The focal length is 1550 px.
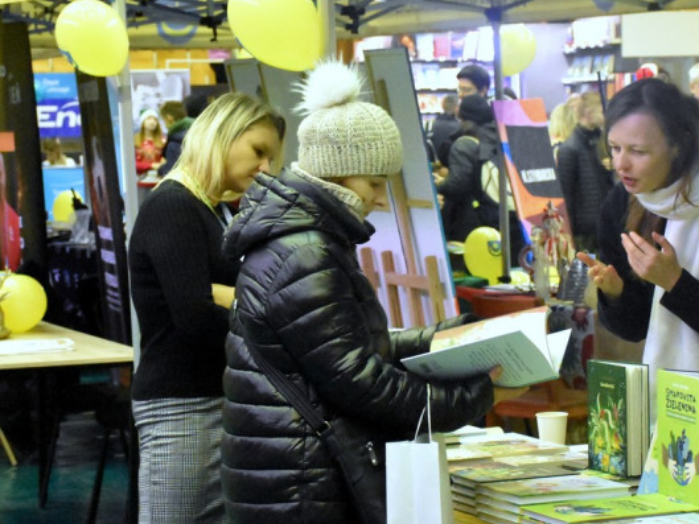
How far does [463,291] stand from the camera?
278 inches

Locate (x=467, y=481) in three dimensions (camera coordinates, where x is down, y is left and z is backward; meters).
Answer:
(0.46, -0.25, -3.23)

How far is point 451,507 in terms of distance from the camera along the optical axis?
2.83m

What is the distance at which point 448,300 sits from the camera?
5.74 meters

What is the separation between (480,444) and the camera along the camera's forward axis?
12.2ft

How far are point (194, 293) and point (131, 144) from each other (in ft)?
6.27

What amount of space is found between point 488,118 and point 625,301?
14.7 feet

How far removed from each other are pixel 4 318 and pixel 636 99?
361 centimetres

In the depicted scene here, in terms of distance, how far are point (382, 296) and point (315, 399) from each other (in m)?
3.38

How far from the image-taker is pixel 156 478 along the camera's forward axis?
363 cm

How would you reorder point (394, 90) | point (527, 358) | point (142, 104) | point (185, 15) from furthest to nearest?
point (142, 104)
point (185, 15)
point (394, 90)
point (527, 358)

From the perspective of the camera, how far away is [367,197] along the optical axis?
9.79 feet

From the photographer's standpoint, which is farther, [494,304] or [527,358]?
[494,304]

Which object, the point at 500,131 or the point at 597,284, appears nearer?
the point at 597,284

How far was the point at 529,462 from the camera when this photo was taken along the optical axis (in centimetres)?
342

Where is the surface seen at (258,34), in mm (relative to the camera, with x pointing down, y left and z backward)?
(-648, 258, -4468)

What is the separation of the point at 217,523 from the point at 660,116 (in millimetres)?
1453

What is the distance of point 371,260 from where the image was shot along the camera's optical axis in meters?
6.16

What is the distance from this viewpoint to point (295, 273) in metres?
2.83

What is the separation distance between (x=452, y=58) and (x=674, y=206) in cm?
1190

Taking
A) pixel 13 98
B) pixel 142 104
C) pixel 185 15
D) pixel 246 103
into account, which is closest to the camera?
pixel 246 103

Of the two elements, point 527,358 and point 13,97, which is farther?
point 13,97

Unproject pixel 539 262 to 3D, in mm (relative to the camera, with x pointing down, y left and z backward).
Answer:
(0, -793, -6428)
